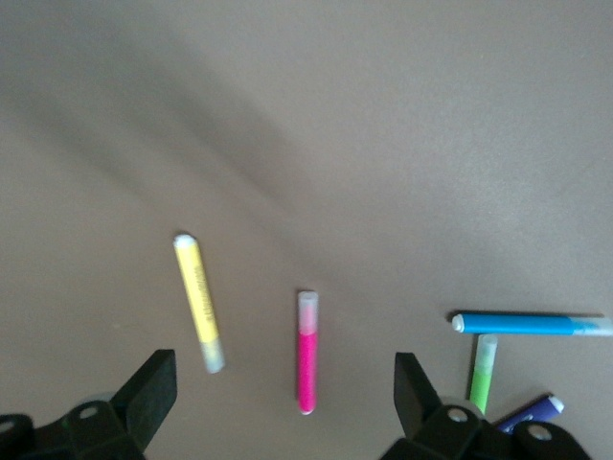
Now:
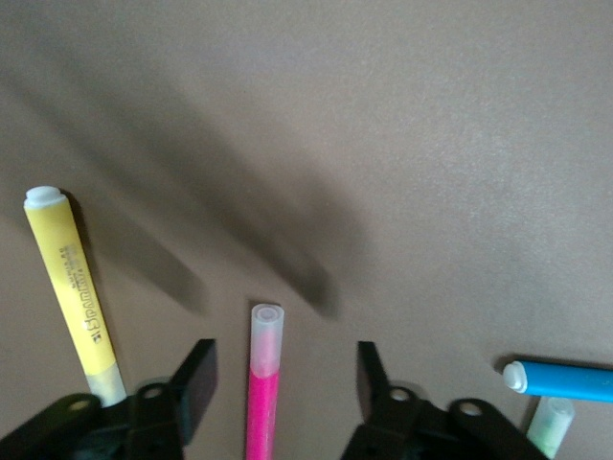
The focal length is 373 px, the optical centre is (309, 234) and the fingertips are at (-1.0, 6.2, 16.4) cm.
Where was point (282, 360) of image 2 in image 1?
[318, 324]
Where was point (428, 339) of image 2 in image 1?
[404, 305]
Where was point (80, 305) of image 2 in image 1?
[201, 299]
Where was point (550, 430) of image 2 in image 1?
[486, 356]
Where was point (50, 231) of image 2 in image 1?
[188, 259]
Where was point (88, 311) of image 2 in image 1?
[205, 303]
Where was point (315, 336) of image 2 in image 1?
[337, 309]
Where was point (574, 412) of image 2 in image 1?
[497, 342]
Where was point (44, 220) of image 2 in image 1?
[185, 254]
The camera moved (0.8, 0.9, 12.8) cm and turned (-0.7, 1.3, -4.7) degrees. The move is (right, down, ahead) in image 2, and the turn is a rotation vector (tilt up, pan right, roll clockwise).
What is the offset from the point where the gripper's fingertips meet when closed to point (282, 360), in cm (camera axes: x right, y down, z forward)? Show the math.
Same point in image 1: (318, 324)
Lens distortion: small
With the camera's turn undone = (318, 324) rotated by (0.7, -1.3, 4.7) degrees = (302, 319)
Parallax in y = 319 - 360 = -41 px
Pixels from centre = 319 - 234 = 85 px
Depth = (focal length × move down - pixels from centre × move ahead) / parallax = (373 × 0.9 - 85 × 12.8) / (-41) = (335.7 - 1088) / (-41) = -752.3 / (-41) = 18.3 cm
Right of the camera = (x - centre x) × depth / focal length = (282 - 309) × 18.3 / 373 = -1.3 cm
Down from the camera = (y - centre y) × depth / focal length = (360 - 234) × 18.3 / 373 = 6.2 cm
From the fingertips = (right, down, depth) - fingertips = (-1.3, 6.2, 18.3) - (-1.0, 6.2, 16.4) = (-0.3, 0.0, 1.9) cm
Between the fingers? no
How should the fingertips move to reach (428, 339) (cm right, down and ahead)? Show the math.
Same point in image 1: (404, 305)
Lens distortion: small
With the camera's turn undone = (404, 305) rotated by (0.7, -1.3, 4.7) degrees = (389, 307)
Parallax in x = 389 - 428 = -39 px
Pixels from centre = 389 - 309 = 80 px
Depth = (focal length × move right - pixels from centre × move ahead) / parallax = (373 × 0.8 - 80 × 12.8) / (-39) = (298.4 - 1024) / (-39) = -725.6 / (-39) = 18.6 cm
Right of the camera = (x - centre x) × depth / focal length = (428 - 309) × 18.6 / 373 = 5.9 cm
Down from the camera = (y - centre y) × depth / focal length = (339 - 234) × 18.6 / 373 = 5.2 cm
From the fingertips = (right, down, depth) - fingertips = (5.9, 5.2, 18.6) - (-1.0, 6.2, 16.4) = (6.9, -1.0, 2.2) cm
Between the fingers? no
